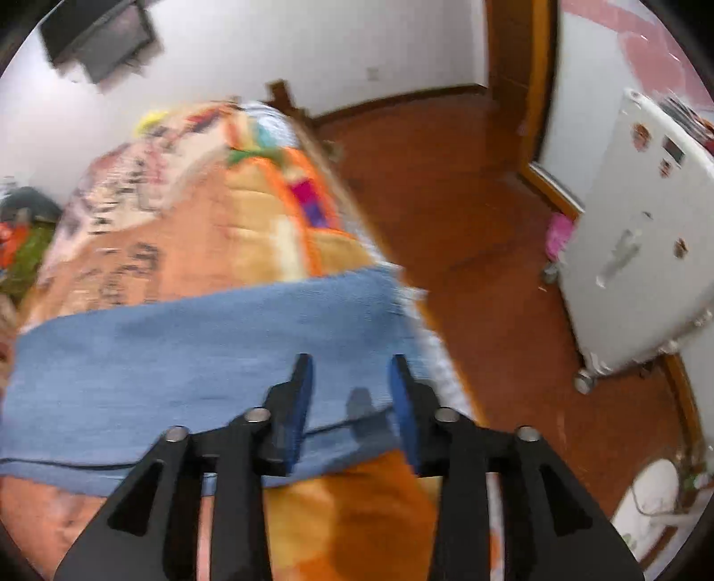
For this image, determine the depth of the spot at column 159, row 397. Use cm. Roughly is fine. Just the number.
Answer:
17
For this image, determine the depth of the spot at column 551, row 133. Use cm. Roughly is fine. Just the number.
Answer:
66
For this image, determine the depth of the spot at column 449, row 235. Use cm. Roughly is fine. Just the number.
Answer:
88
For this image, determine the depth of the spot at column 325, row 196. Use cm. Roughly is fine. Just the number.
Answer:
30
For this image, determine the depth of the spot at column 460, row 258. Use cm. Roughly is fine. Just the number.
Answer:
83
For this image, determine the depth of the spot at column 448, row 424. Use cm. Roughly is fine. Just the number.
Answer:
7
